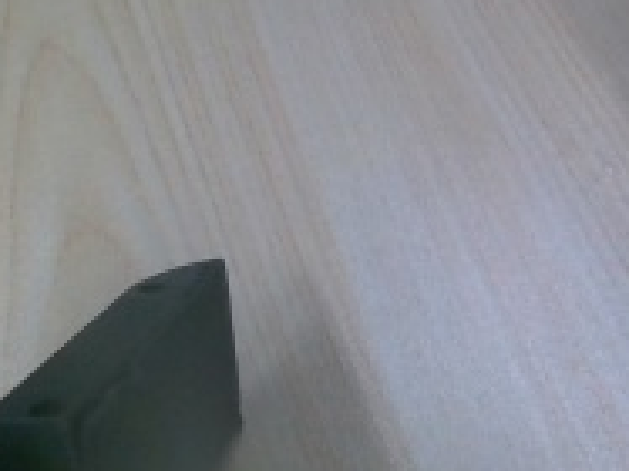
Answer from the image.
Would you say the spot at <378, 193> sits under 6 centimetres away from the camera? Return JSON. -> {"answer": false}
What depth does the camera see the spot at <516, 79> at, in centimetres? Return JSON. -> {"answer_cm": 13.0}
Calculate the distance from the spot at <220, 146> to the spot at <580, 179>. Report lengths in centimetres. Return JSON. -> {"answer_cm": 6.2}
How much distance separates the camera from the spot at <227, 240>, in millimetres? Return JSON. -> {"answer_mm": 122}
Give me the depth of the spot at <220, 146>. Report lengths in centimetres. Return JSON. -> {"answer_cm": 13.3}
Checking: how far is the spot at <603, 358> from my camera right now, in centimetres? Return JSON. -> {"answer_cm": 10.1}
